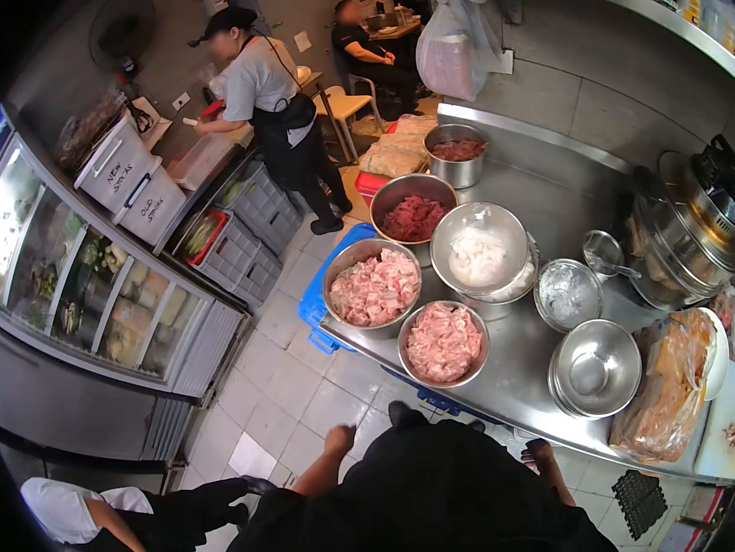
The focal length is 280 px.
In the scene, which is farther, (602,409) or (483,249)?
(483,249)

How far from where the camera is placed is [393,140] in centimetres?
99.4

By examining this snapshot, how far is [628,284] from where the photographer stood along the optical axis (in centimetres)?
51.9

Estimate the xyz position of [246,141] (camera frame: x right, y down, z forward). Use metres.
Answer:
(-0.703, -0.752, 1.361)

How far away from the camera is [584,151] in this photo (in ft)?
1.913

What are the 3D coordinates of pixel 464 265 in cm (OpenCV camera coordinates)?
(17.9, -1.9, 50.2)

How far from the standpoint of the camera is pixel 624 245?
463mm

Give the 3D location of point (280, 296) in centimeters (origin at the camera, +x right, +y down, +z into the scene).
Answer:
(-60.4, 14.0, 187.9)

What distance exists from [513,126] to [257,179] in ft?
4.797

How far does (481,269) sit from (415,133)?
2.432ft

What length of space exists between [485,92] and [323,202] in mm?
1278

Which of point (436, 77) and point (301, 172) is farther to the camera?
point (301, 172)

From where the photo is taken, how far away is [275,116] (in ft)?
3.634

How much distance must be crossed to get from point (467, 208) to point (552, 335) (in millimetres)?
426

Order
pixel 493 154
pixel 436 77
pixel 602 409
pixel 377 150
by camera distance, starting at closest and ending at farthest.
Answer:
pixel 602 409
pixel 436 77
pixel 493 154
pixel 377 150

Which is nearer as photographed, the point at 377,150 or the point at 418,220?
the point at 418,220

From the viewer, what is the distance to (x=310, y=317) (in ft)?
3.380

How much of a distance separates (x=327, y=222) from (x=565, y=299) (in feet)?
5.054

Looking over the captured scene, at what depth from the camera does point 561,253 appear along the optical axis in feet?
1.911

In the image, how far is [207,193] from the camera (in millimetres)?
1313

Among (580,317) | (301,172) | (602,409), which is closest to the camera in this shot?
(602,409)

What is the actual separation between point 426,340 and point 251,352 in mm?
1576

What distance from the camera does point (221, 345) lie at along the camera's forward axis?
5.341 ft
